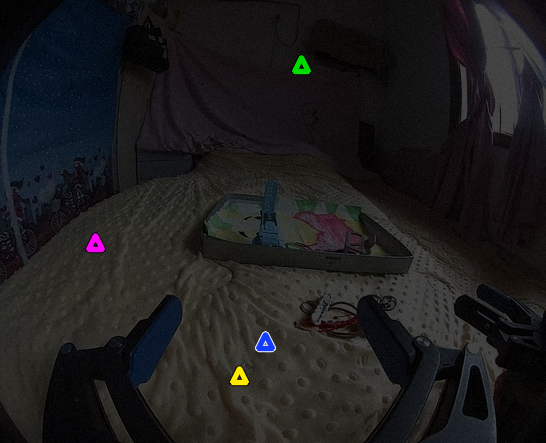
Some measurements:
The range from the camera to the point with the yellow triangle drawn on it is 13.6 centimeters.
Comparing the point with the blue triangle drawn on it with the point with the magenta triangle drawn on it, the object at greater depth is the point with the magenta triangle drawn on it.
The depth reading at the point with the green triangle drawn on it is 132.4 centimeters.
